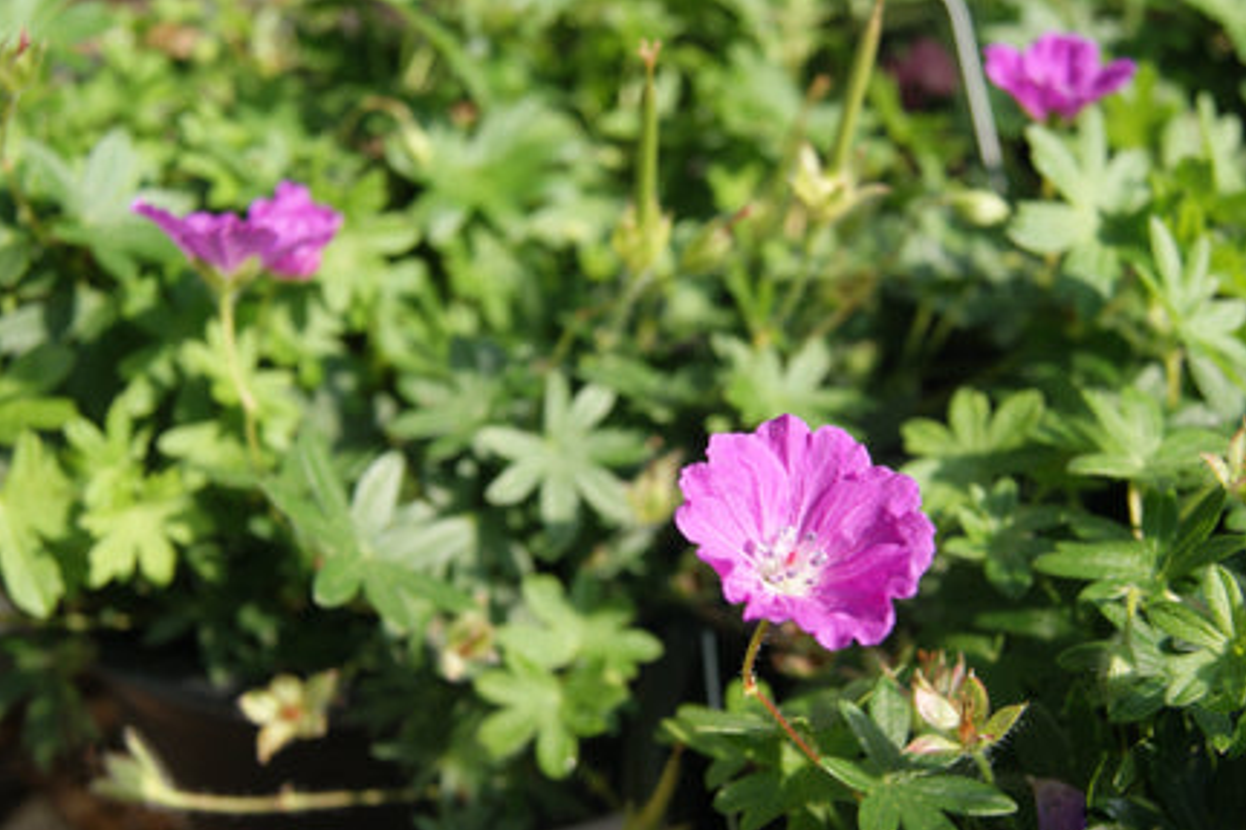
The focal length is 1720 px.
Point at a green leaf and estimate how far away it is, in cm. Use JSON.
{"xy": [368, 536], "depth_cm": 28.1}
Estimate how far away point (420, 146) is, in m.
0.33
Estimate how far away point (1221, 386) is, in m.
0.27
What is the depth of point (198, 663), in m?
0.31
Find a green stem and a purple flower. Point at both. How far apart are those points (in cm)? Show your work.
Green stem: pixel (273, 802), depth ≈ 31.3 cm
Purple flower: pixel (808, 530), depth ≈ 23.6 cm
Offset in the image plane ≈ 10.4 cm
Depth offset = 31.3 - 23.6 = 7.7 cm
Straight-line distance = √(offset in the image plane² + depth offset²) = √(10.4² + 7.7²) = 12.9 cm
